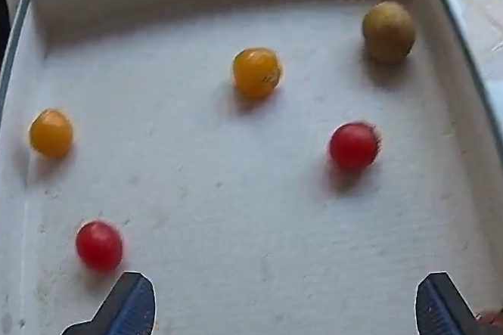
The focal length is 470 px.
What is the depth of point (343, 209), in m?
0.19
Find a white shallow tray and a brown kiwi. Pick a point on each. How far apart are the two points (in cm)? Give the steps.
White shallow tray: pixel (462, 65), depth ≈ 18.8 cm
Brown kiwi: pixel (388, 31), depth ≈ 20.0 cm
Difference in the image plane ≈ 3.4 cm
Depth difference = 20.0 - 18.8 = 1.2 cm
Total distance = sqrt(difference in the image plane^2 + depth difference^2) = sqrt(3.4^2 + 1.2^2) = 3.6 cm
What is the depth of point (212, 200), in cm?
19.1
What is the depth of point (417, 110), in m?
0.20
